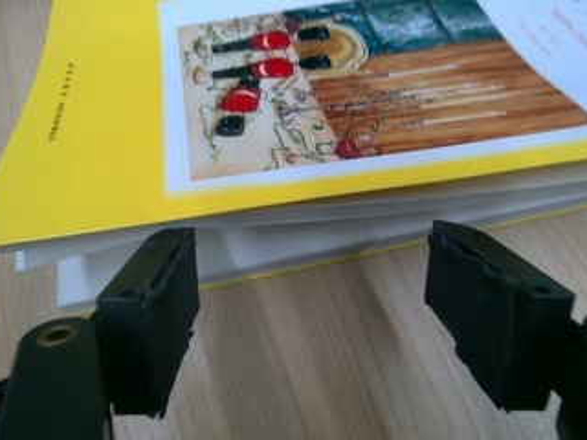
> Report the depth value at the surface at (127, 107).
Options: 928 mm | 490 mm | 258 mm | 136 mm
136 mm
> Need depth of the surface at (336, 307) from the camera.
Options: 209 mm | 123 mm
123 mm
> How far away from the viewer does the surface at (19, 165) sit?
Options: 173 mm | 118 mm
118 mm
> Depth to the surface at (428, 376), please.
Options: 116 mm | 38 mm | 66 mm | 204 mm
116 mm
